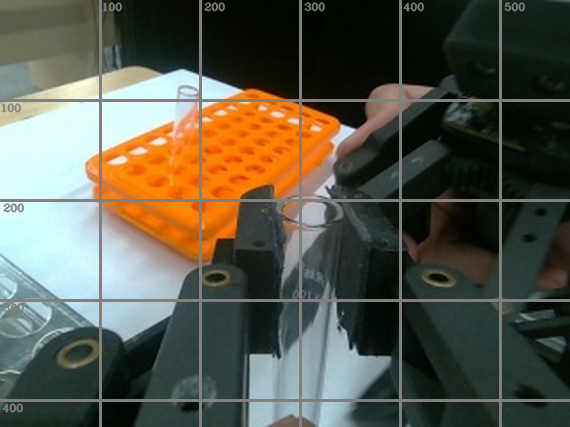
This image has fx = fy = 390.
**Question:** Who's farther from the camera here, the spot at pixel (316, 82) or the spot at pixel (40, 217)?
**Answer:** the spot at pixel (316, 82)

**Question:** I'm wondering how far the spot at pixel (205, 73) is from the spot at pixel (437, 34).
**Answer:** Best guess: 0.795 m.

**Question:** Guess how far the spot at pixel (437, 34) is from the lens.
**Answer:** 0.960 m, roughly.

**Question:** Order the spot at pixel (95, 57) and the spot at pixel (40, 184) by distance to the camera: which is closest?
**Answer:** The spot at pixel (40, 184) is the nearer one.

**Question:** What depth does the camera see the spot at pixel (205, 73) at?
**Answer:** 1.395 m or so.

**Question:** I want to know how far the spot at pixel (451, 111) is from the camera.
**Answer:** Roughly 0.140 m from the viewpoint.

